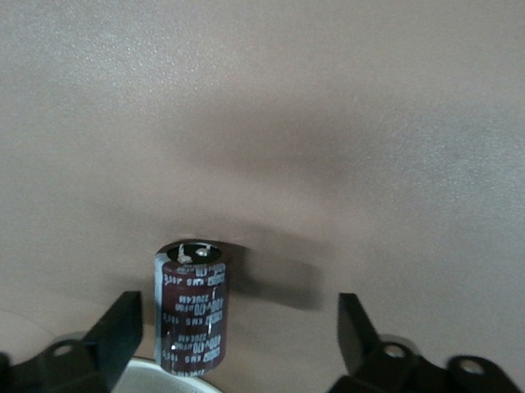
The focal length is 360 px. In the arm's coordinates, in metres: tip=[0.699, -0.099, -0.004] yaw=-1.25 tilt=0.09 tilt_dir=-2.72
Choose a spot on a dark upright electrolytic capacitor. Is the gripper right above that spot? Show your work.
Dark upright electrolytic capacitor: at (192, 308)
Spot straight below the gripper: (239, 313)
Error right in the picture ≈ -0.016 m
Error up in the picture ≈ 0.019 m
Picture right, in the arm's axes = (cos(yaw), sin(yaw)) = (cos(-1.25), sin(-1.25)) = (0.315, -0.949)
Picture up, in the arm's axes = (-sin(yaw), cos(yaw)) = (0.949, 0.315)
Move = error right × picture right + error up × picture up = -0.016 × (0.315, -0.949) + 0.019 × (0.949, 0.315) = (0.013, 0.021) m
Goal = tip + move = (0.699, -0.099) + (0.013, 0.021) = (0.712, -0.078) m
Distance to move = √(0.013² + 0.021²) = 0.025 m
Lined up (within 0.02 m)? 0.025 ≥ 0.02, so no
